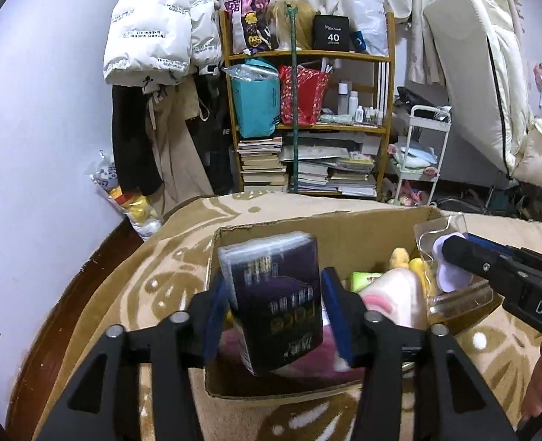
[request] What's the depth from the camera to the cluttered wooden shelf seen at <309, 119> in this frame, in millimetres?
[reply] around 883 mm
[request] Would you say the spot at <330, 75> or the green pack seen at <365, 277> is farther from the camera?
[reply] the spot at <330, 75>
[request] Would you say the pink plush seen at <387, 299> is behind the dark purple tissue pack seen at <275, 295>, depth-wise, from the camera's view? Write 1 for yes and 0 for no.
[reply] 1
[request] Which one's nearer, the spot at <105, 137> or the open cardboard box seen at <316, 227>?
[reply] the open cardboard box seen at <316, 227>
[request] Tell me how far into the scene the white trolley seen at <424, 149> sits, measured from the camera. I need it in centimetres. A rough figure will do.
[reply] around 84 cm
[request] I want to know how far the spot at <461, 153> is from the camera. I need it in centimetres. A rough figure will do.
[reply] around 102 cm
